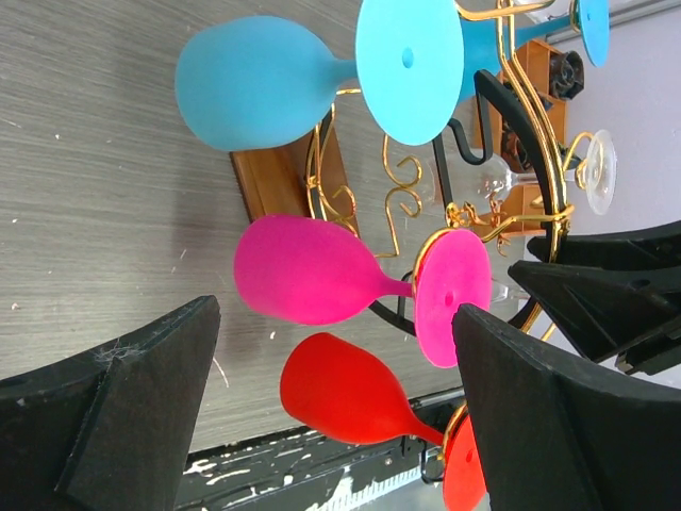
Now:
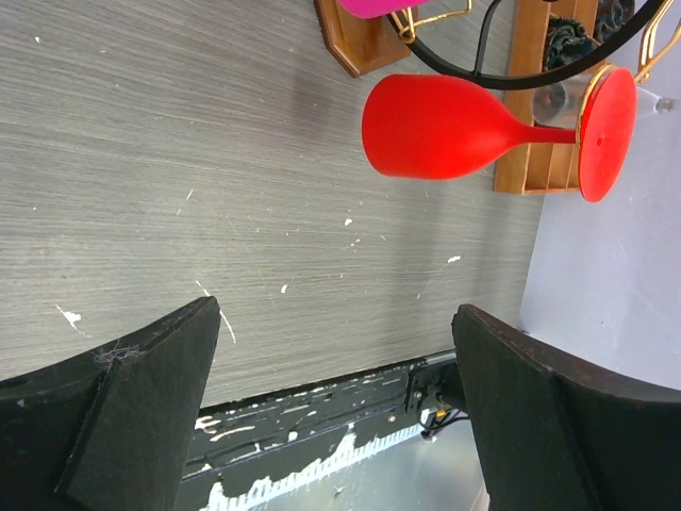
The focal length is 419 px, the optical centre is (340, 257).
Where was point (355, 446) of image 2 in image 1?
[353, 491]
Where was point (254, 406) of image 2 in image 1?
[249, 449]
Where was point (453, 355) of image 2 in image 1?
[447, 394]
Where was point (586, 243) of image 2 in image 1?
hidden
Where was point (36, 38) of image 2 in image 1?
[56, 136]
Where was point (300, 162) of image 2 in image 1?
hidden
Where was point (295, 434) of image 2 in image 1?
[290, 478]
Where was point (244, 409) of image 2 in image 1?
[238, 452]
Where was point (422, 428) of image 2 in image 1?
[423, 472]
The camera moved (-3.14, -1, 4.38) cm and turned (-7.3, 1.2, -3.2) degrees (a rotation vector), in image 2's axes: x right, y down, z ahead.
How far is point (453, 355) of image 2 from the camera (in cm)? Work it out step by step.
In image 1: (447, 394)
Lens distortion: small
Without the rotation = (447, 394) rotated by (7.3, -1.2, 3.2) degrees = (428, 342)
Shift in x = 428 - 453 = -25 px
Pixels from centre = 428 - 340 = 88 px
Depth = (focal length · move right - pixels from centre · move ahead) / shift = (419 · (-3.14) - 88 · 4.38) / (-25) = (-1315.66 - 385.44) / (-25) = -1701.1 / (-25) = 68.0 cm
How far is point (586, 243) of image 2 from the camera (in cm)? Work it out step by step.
In image 1: hidden, so can't triangulate
Depth by eye ≈ 81.2 cm
